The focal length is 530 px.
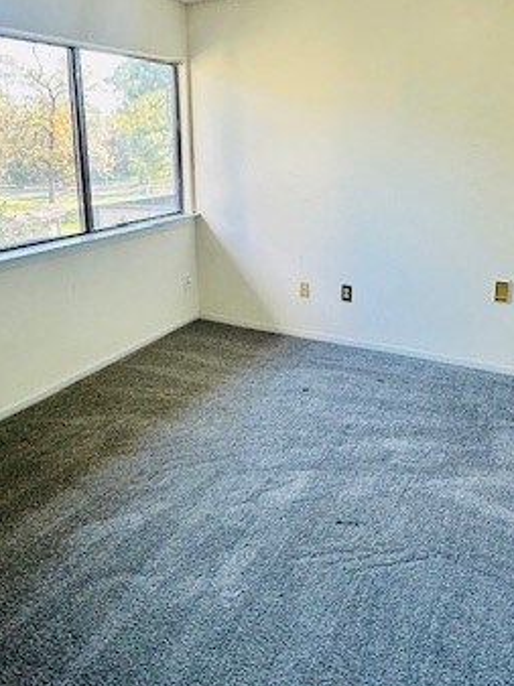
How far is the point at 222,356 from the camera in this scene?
360cm

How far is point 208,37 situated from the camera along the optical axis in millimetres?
3420

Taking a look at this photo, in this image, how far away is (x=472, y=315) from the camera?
318 cm

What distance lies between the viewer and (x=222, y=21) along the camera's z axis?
3326 millimetres

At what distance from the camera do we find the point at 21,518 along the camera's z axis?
228 cm

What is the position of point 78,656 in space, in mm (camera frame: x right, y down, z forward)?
(-484, 824, 1737)

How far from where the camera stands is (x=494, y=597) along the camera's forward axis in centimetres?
183

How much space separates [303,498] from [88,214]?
2055mm

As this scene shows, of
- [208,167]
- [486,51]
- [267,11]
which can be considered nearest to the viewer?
[486,51]

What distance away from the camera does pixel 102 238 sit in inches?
127

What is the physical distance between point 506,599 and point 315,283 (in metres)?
2.23

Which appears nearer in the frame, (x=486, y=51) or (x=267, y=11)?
(x=486, y=51)

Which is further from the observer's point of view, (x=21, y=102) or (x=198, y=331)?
(x=198, y=331)

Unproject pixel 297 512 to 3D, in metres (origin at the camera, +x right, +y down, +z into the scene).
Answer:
(0.16, 0.61, 2.23)

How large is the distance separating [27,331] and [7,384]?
28 cm

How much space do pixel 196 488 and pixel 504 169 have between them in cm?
229

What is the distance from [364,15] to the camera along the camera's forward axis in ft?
9.34

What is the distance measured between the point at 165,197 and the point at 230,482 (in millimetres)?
2257

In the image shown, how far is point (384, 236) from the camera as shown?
3286 millimetres

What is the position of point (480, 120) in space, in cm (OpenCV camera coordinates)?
(127, -126, 276)

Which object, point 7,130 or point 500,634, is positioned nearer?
point 500,634

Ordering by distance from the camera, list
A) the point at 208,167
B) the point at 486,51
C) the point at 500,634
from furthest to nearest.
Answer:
the point at 208,167, the point at 486,51, the point at 500,634

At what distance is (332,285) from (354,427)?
1.17 metres
